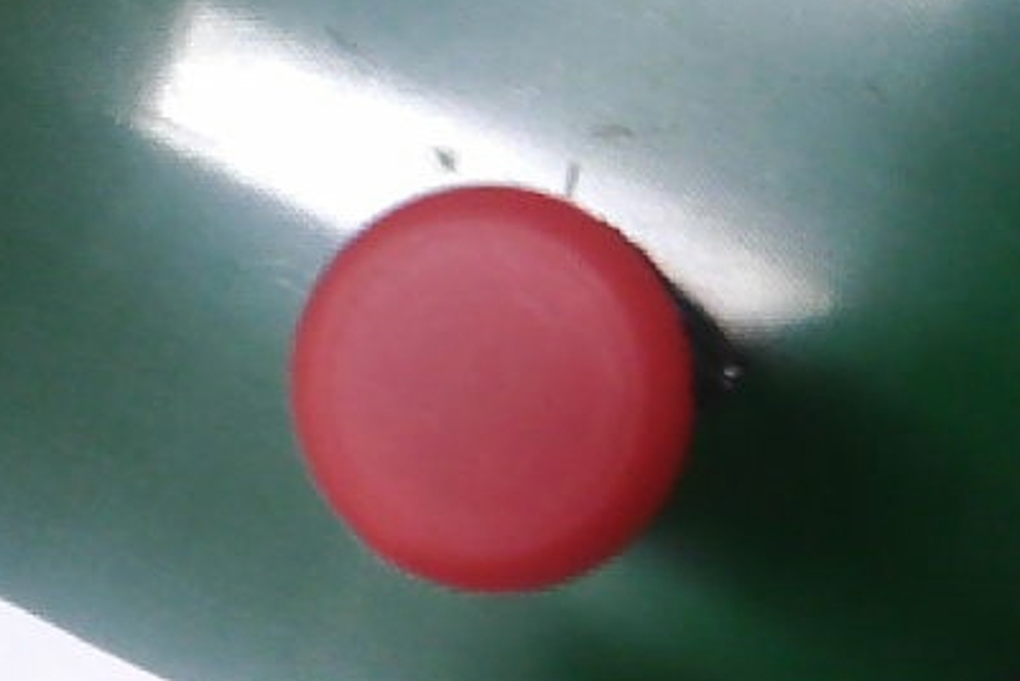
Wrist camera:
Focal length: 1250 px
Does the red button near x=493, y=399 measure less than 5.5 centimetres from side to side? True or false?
True
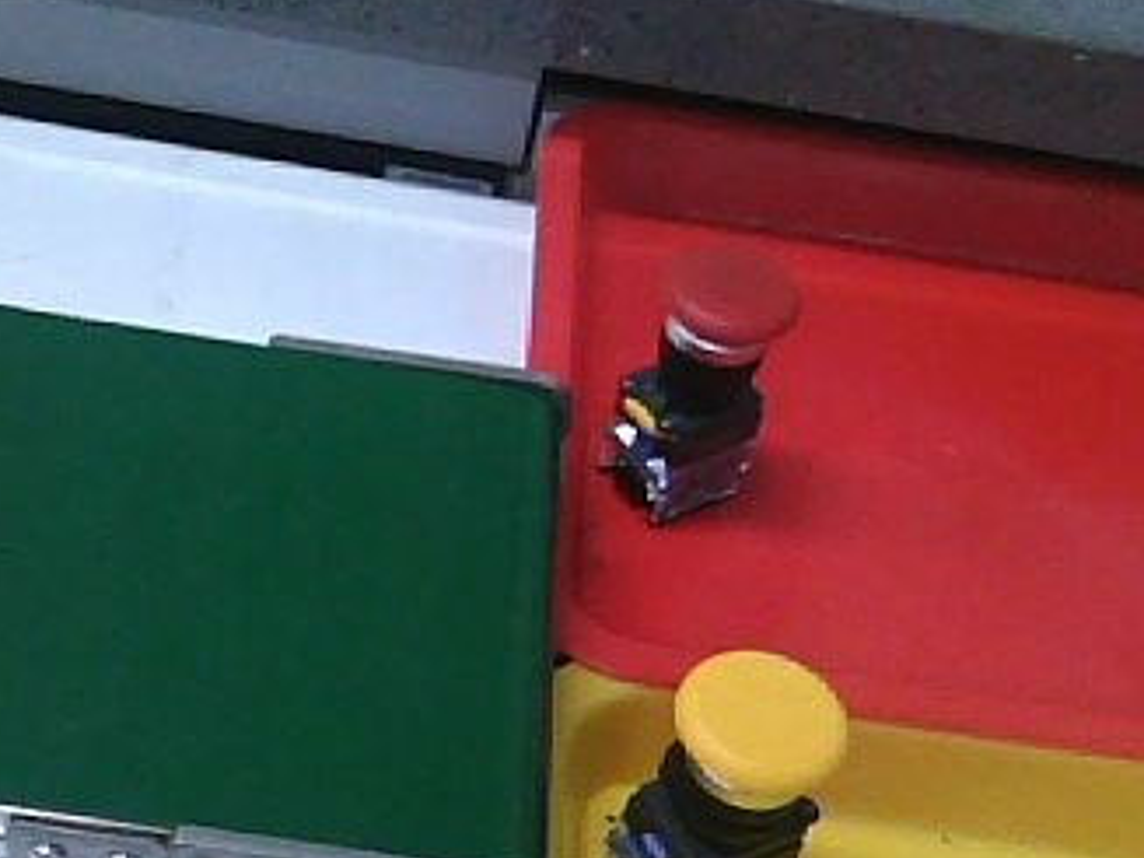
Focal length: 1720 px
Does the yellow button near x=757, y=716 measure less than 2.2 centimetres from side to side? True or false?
False
